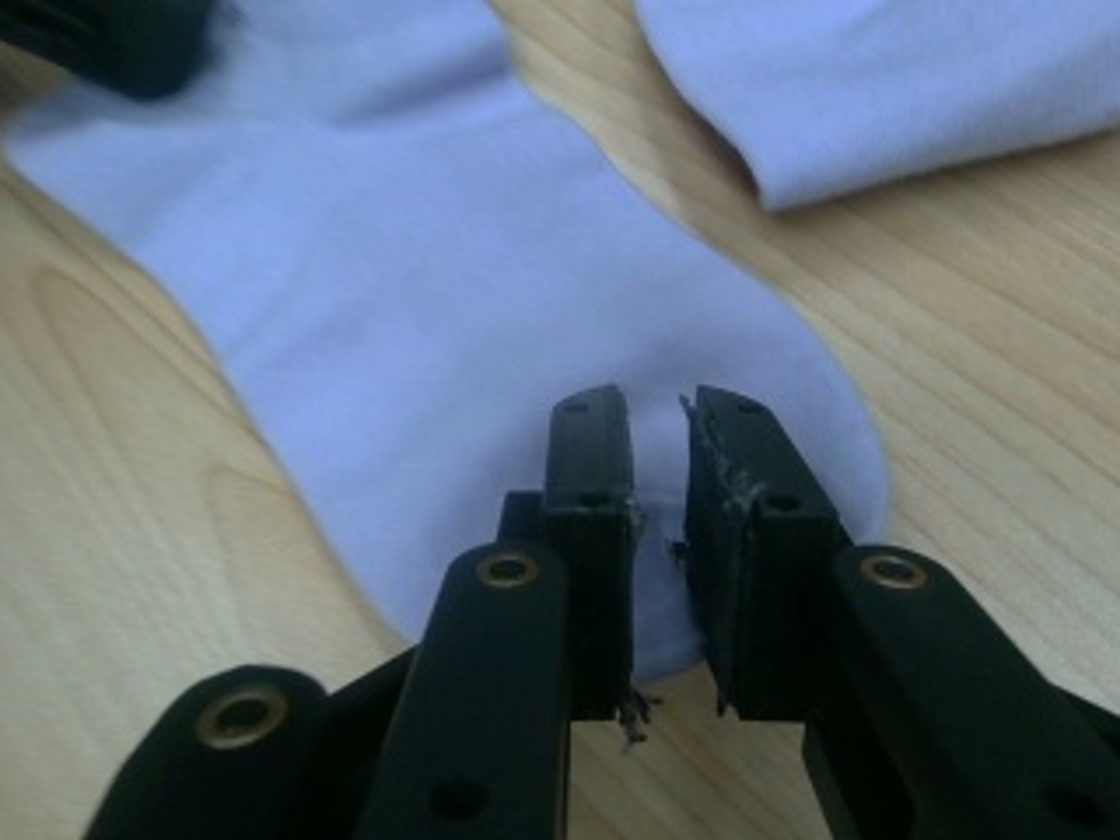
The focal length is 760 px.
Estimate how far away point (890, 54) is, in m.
0.131
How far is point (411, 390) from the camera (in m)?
0.131
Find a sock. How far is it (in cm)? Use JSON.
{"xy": [418, 264], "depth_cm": 14.1}
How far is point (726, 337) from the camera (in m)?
0.115
